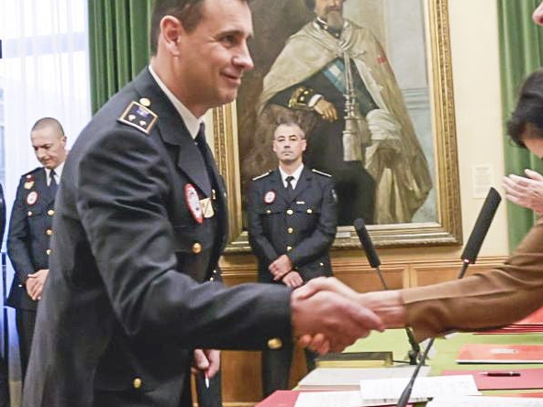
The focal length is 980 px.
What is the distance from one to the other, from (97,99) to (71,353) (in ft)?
14.8

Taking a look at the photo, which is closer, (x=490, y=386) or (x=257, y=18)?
(x=490, y=386)

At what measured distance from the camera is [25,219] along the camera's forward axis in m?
5.82

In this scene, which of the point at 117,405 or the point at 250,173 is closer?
the point at 117,405

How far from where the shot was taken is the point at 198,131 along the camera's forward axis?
1985mm

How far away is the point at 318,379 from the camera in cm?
257

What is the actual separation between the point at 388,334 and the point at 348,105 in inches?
99.5

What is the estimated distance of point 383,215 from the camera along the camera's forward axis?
5.80 m

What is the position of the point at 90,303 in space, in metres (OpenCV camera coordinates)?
(-0.32, 0.18, 1.73)

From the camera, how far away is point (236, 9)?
1904mm

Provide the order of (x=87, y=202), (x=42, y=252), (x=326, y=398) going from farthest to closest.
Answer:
(x=42, y=252), (x=326, y=398), (x=87, y=202)

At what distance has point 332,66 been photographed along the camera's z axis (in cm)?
587

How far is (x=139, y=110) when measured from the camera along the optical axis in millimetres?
1771

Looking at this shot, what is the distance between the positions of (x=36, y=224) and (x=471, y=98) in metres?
2.67

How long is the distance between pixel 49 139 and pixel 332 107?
1.68m

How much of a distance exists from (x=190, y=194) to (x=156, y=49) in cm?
33

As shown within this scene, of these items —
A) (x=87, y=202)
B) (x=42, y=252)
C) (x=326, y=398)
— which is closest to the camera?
(x=87, y=202)

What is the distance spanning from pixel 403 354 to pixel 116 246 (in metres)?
1.57

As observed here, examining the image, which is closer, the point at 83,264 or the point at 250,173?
the point at 83,264

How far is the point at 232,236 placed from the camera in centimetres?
599

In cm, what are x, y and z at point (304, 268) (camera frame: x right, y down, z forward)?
(19, 37, 559)

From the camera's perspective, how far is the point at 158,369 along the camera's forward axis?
1.79 meters

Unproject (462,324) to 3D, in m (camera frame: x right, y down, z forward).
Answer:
(0.36, 0.23, 1.86)
